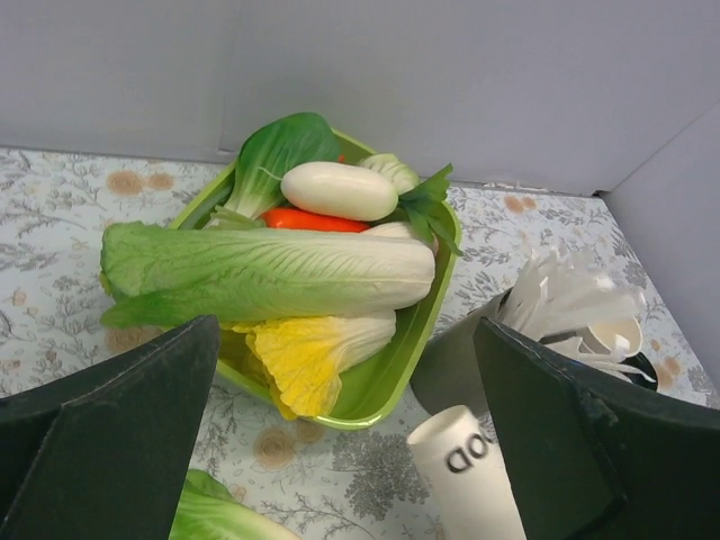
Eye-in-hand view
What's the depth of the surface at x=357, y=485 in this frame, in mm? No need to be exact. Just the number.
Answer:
440
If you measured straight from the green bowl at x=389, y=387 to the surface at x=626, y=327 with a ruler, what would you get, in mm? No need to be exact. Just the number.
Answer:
220
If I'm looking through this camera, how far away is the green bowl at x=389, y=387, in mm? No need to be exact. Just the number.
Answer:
436
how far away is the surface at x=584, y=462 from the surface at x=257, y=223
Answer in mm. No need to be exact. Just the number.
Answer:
392
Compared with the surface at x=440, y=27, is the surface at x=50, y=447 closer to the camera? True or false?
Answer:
True.
